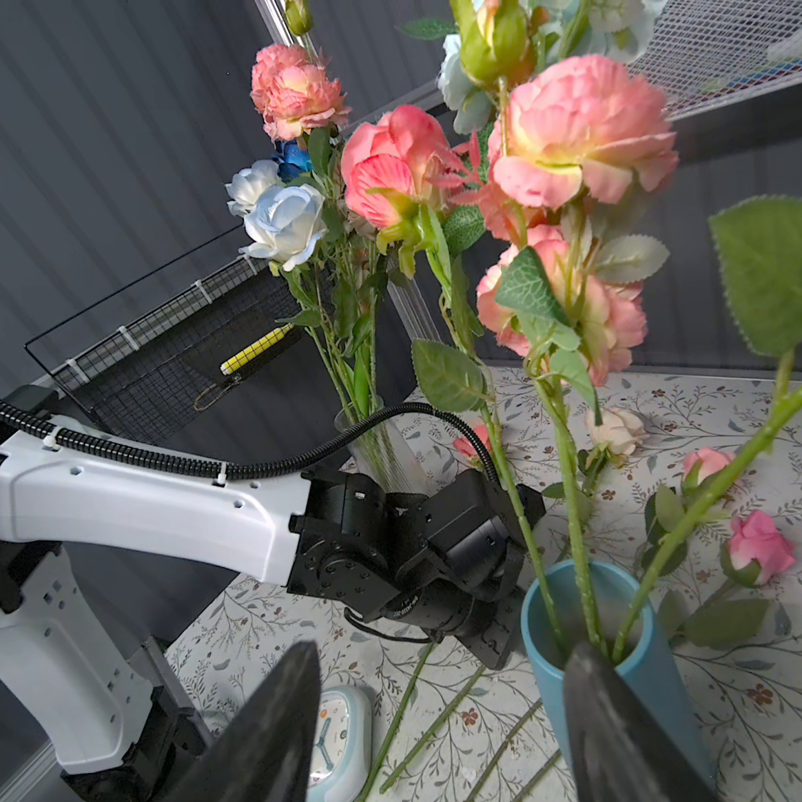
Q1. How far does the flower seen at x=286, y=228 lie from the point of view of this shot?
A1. Around 39.5 centimetres

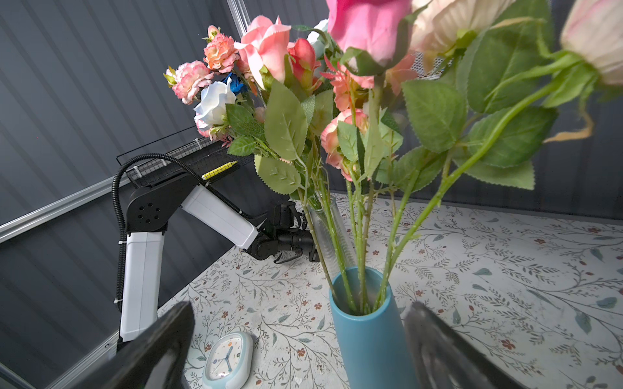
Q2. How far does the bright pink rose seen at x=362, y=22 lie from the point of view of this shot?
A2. Around 12.2 centimetres

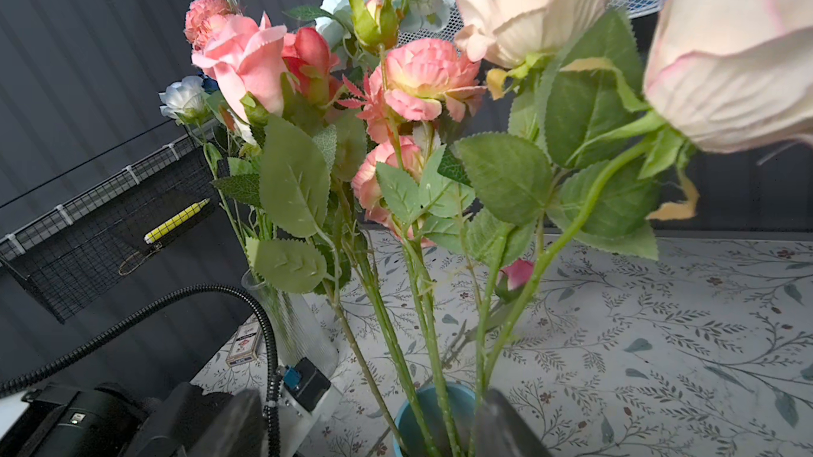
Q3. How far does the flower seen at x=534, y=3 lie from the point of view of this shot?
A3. Around 17.7 centimetres

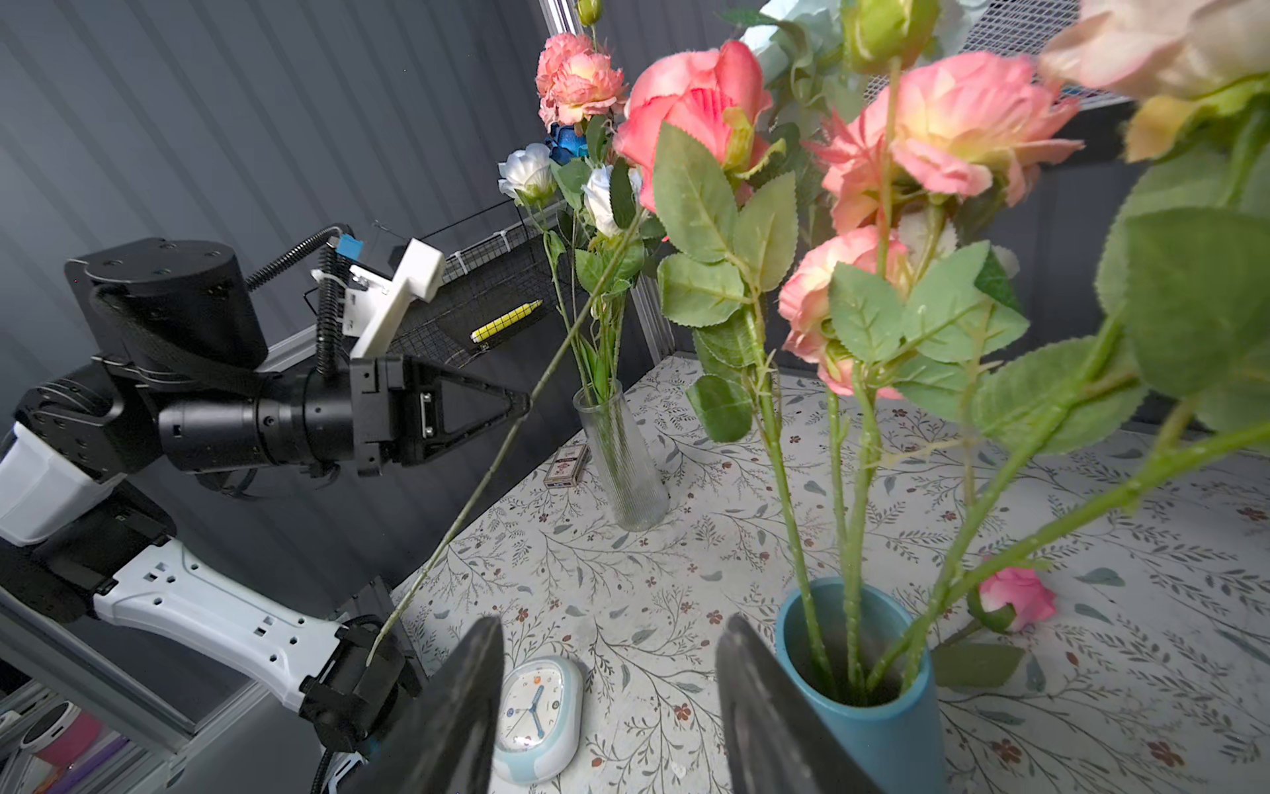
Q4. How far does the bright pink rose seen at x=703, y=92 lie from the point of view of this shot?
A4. Around 20.4 centimetres

